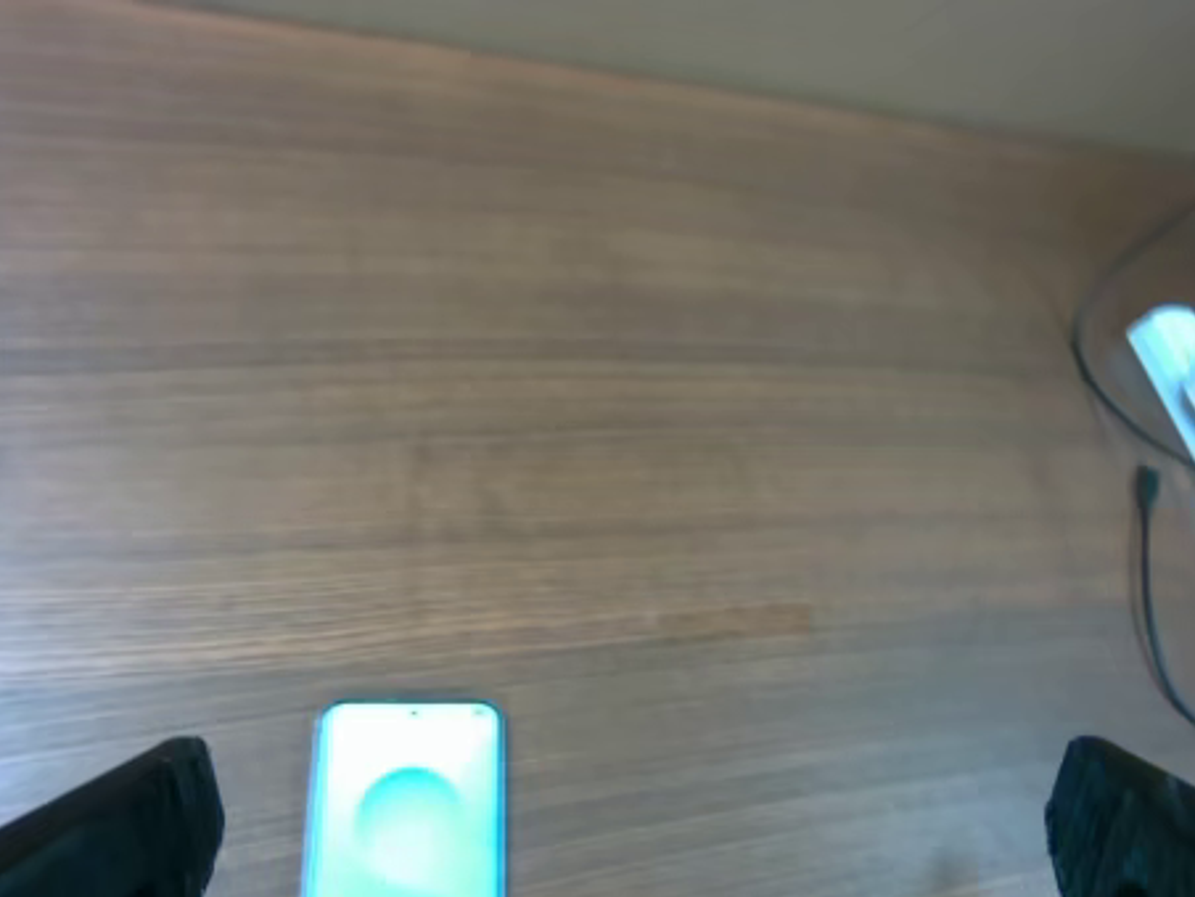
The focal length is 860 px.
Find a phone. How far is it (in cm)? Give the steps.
Pixel: (408, 763)
Endpoints: (308, 826), (503, 826)
Size in the image = 503 − 308 = 195 px
True size ≈ 7.2 cm
Distance = focal length × true size ÷ size in the image = 860 × 7.2 ÷ 195 = 31.8 cm
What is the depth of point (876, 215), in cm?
58.5
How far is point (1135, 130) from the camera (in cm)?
71.7
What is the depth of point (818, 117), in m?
0.616
